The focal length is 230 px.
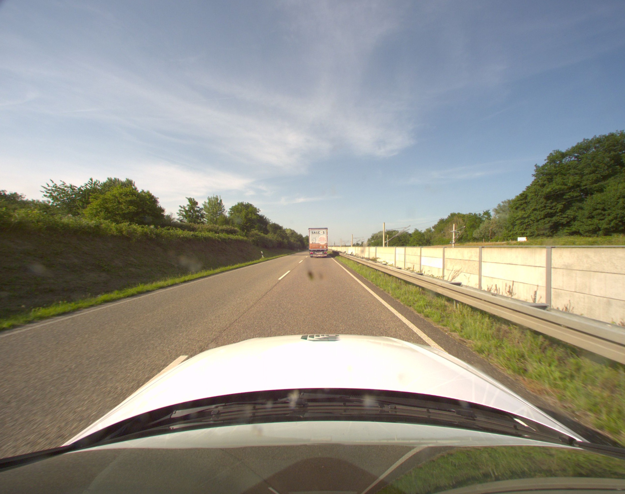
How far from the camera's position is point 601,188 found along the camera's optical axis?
45.7m

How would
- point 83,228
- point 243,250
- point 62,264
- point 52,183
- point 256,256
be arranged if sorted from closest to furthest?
point 62,264 < point 83,228 < point 243,250 < point 256,256 < point 52,183

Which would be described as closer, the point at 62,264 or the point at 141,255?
the point at 62,264

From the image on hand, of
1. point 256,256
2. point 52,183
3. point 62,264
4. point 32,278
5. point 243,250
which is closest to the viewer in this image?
point 32,278

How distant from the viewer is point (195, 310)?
565 cm

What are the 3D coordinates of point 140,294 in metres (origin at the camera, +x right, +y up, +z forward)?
(-5.73, -1.57, 7.58)

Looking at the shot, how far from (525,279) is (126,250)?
2263 centimetres

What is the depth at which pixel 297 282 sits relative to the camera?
999 centimetres

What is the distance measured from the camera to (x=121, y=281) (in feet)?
33.8

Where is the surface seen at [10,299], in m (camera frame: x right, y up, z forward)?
(-8.63, -1.50, 6.59)

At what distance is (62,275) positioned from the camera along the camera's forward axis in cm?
851

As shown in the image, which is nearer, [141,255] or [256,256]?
[141,255]

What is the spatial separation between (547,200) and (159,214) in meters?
74.7

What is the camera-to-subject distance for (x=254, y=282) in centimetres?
1000

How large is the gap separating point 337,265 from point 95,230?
49.4ft

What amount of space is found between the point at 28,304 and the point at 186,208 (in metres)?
52.4

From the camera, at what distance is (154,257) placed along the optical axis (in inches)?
572

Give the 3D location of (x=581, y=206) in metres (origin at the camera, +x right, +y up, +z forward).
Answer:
(53.69, 7.81, 47.50)

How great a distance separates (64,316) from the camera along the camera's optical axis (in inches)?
206

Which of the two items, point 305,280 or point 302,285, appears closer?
point 302,285

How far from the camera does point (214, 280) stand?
1062 centimetres

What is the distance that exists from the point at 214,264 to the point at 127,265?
326 inches

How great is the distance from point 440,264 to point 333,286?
58.9 feet
